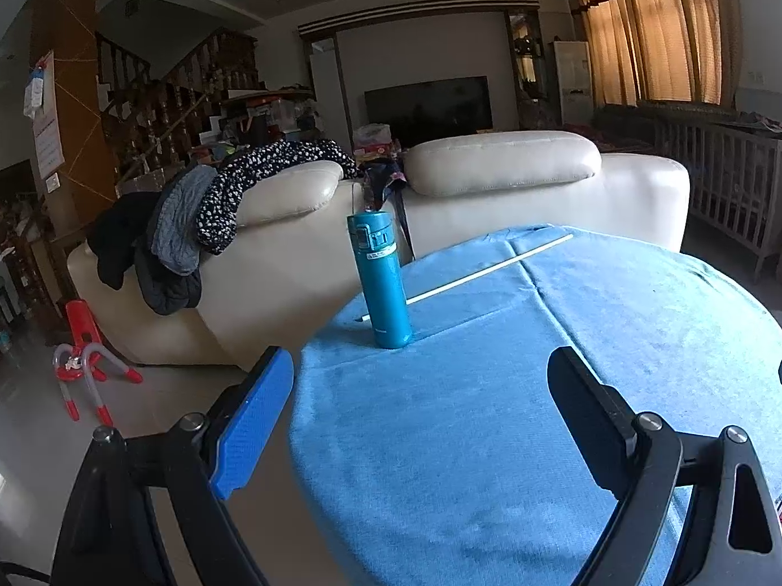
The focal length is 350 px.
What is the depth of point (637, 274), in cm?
62.3
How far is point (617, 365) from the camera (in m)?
0.421
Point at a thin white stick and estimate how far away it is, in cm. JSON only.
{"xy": [486, 270], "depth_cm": 73.7}
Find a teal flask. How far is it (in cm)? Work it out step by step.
Position in the image: (381, 280)
Edges: (361, 283), (401, 276)
Size in pixels = √((401 - 361)² + (283 - 276)²) = 41 px
Actual size ≈ 5.9 cm
Depth = focal length × actual size / size in pixels = 350 × 5.9 / 41 = 50.4 cm
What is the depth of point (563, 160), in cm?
80.6
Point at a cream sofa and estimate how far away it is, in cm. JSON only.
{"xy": [503, 184], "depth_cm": 83.2}
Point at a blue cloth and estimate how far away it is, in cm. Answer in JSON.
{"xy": [616, 348], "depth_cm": 45.3}
